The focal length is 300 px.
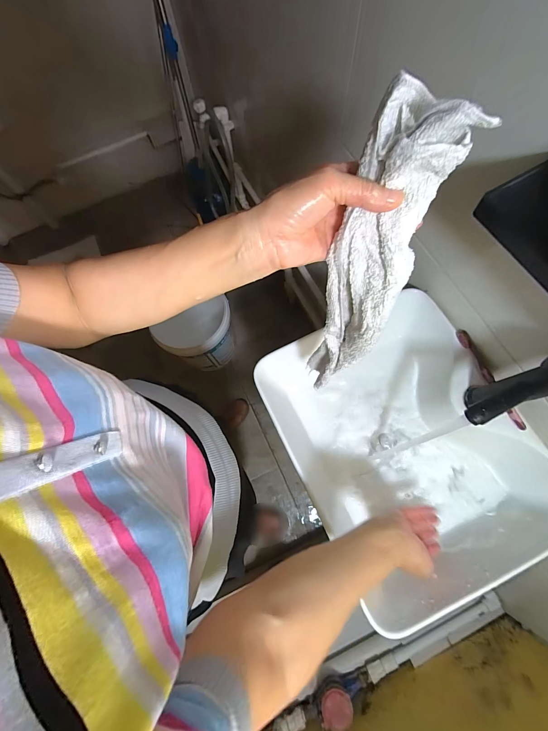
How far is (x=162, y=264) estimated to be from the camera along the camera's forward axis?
0.282 m

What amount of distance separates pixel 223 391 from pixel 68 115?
153.3 centimetres

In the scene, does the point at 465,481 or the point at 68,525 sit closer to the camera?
the point at 68,525

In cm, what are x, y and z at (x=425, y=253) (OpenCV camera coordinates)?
(26.0, -19.3, 51.5)

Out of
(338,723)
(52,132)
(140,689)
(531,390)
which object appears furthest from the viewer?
(52,132)

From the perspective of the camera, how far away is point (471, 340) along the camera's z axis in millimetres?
525

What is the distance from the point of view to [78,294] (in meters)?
0.294

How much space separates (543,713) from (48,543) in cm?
103.3

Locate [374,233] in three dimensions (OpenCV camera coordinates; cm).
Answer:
(8.7, -11.3, 25.7)

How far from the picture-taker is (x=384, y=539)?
0.381 m

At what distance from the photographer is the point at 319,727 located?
846 mm

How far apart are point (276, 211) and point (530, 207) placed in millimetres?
255

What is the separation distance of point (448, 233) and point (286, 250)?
0.339m

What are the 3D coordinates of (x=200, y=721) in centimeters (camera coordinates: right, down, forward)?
(-4.2, 20.5, 17.3)

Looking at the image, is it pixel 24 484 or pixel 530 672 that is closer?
pixel 24 484

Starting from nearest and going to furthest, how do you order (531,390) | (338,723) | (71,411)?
1. (71,411)
2. (531,390)
3. (338,723)

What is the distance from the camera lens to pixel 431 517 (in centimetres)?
50.8

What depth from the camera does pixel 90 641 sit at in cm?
15.5

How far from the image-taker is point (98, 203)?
1.699 meters

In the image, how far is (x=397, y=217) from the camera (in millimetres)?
241

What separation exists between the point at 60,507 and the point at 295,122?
4.715 feet

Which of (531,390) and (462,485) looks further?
(462,485)

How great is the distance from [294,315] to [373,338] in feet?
3.941
